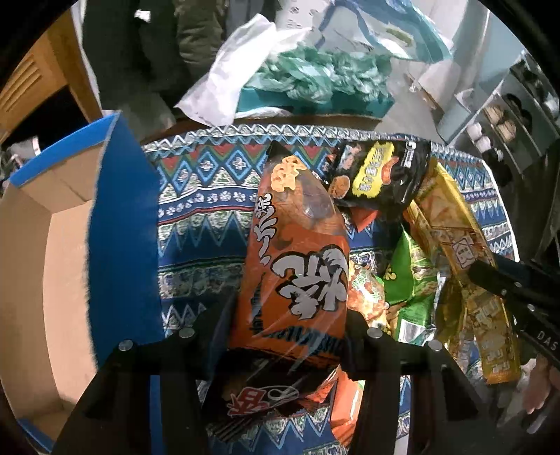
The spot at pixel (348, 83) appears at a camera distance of 0.295m.
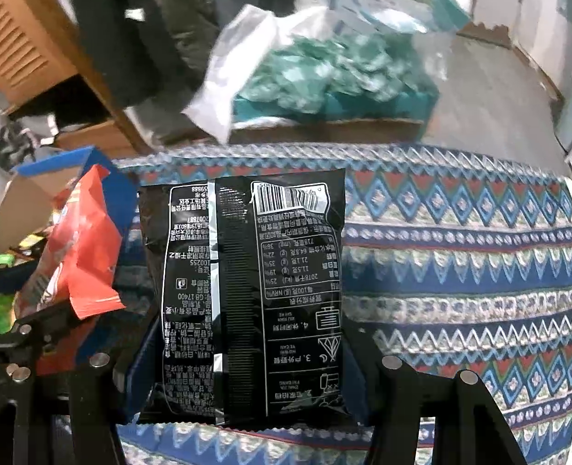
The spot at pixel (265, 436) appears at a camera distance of 0.217m.
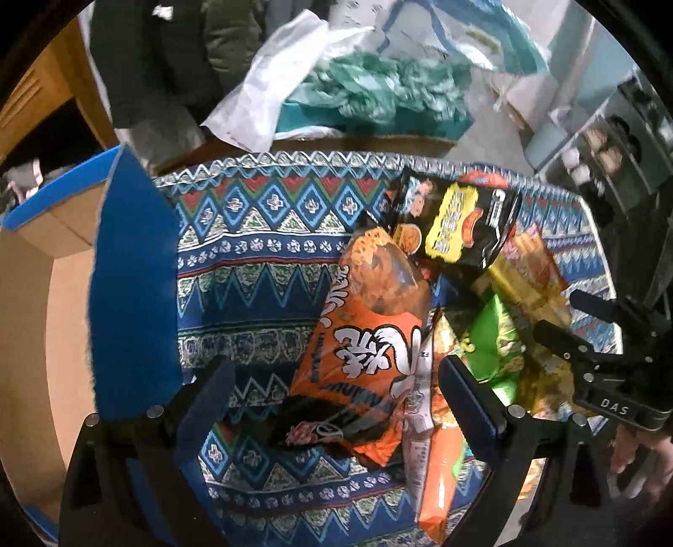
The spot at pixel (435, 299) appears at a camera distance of 0.233m.
